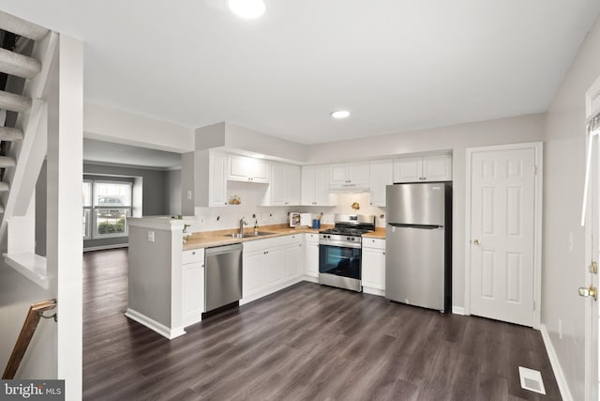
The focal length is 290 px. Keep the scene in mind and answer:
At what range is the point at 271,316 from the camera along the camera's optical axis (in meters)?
3.54

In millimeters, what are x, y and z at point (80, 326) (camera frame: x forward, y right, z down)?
(1714, -1313, 750)

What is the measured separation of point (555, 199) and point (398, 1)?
2.35 m

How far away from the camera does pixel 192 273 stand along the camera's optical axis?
3.28 metres

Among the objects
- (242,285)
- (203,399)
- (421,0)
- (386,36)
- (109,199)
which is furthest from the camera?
(109,199)

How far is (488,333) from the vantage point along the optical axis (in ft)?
10.2

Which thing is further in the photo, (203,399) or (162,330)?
(162,330)

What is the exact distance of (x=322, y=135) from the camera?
172 inches

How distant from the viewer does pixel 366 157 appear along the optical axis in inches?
177

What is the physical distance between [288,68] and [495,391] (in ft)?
9.52

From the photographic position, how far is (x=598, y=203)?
5.09 feet

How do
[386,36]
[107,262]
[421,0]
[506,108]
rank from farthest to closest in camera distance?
1. [107,262]
2. [506,108]
3. [386,36]
4. [421,0]

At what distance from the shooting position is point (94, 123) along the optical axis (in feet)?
9.66

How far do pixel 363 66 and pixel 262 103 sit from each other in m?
1.19

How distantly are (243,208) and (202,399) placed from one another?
308 cm

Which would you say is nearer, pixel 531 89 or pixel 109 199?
pixel 531 89

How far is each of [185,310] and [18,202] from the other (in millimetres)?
1817

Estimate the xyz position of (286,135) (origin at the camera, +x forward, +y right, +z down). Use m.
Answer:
(4.38, -0.21, -0.99)

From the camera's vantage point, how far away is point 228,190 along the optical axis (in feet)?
14.9

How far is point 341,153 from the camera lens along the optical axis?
4711 mm

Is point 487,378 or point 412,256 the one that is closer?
point 487,378

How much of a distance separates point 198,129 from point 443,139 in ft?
10.9

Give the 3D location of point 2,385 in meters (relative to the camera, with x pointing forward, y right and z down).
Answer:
(1.86, -1.93, 1.20)
